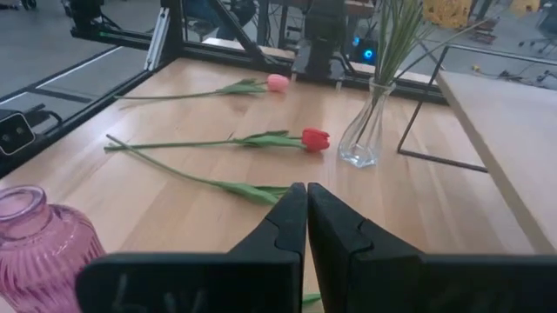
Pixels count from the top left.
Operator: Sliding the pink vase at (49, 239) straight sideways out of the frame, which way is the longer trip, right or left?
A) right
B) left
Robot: A
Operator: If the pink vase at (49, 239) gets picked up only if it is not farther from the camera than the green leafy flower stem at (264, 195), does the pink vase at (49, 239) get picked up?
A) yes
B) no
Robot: A
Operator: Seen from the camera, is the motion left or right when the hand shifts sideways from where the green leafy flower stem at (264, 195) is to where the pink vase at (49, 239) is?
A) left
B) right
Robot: A
